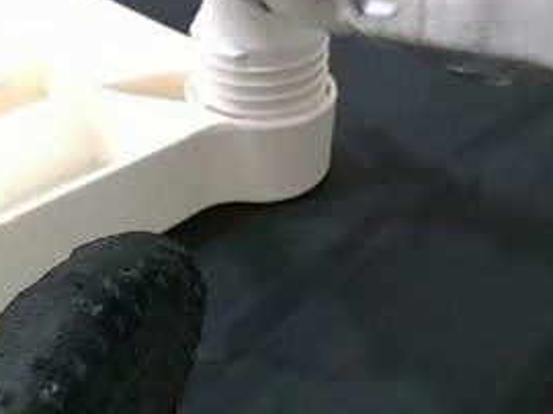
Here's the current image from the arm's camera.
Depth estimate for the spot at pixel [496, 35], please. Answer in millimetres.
Roughly 162 millimetres from the viewpoint.
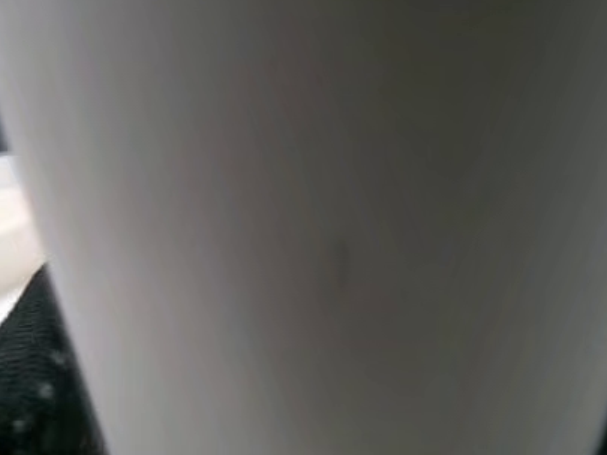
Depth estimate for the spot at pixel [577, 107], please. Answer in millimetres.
Roughly 45 millimetres from the viewpoint.
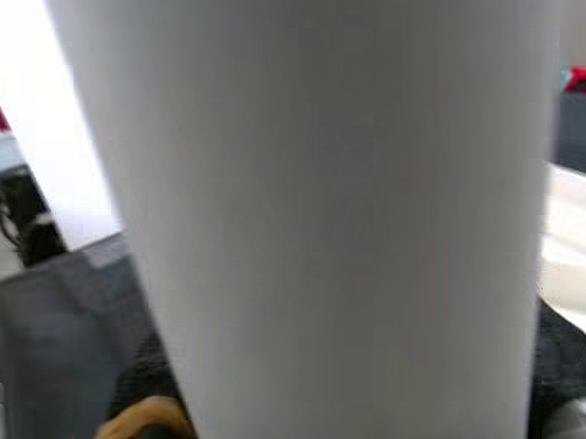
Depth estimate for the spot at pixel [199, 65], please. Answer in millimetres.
Roughly 40 millimetres from the viewpoint.
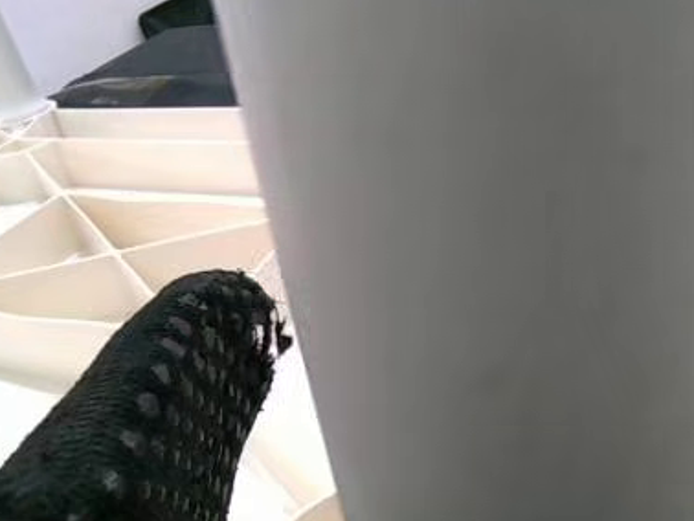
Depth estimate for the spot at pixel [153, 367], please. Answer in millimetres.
Roughly 72 millimetres from the viewpoint.
